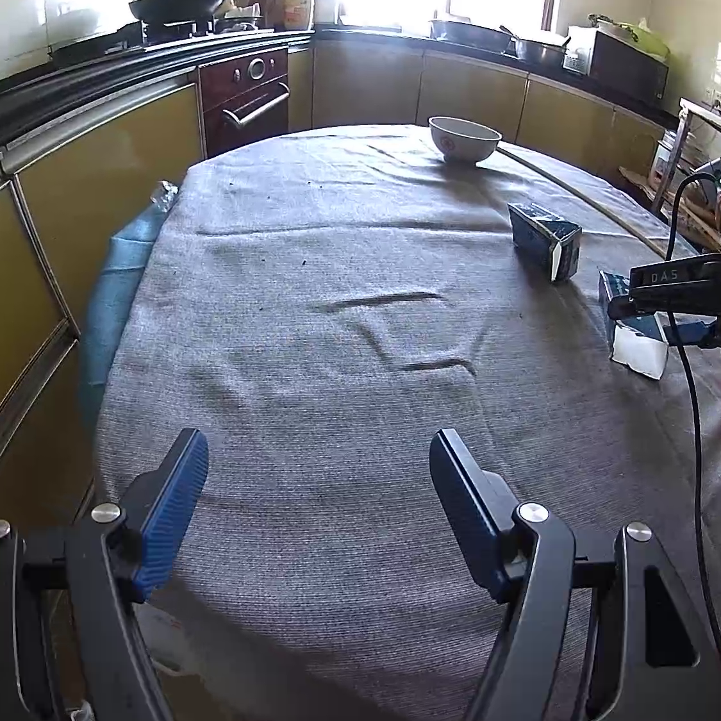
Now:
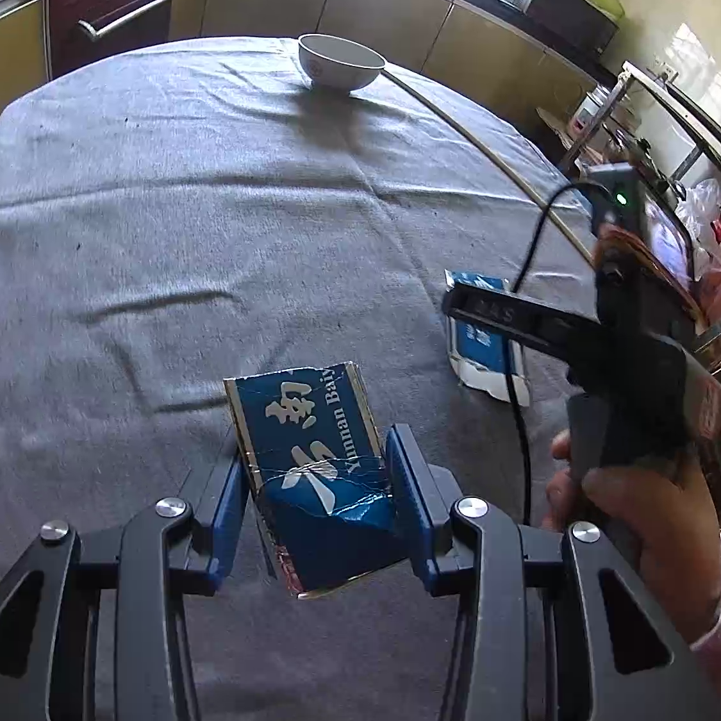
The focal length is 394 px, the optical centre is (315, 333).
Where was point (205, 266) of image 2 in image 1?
[414, 278]
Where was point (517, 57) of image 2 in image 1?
[592, 121]
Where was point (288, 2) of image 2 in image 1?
[387, 97]
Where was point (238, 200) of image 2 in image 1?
[424, 237]
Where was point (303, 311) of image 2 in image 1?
[494, 307]
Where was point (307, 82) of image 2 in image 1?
[441, 157]
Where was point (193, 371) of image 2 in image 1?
[424, 343]
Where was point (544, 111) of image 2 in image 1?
[626, 170]
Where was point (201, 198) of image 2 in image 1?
[395, 236]
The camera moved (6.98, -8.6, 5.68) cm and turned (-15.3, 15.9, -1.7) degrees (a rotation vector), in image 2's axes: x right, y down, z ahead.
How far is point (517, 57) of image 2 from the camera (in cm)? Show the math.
In image 1: (592, 121)
Lens distortion: too large to triangulate
Depth by eye ≈ 107.7 cm
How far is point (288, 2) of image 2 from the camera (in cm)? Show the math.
In image 1: (387, 97)
Lens distortion: too large to triangulate
Depth by eye ≈ 101.2 cm
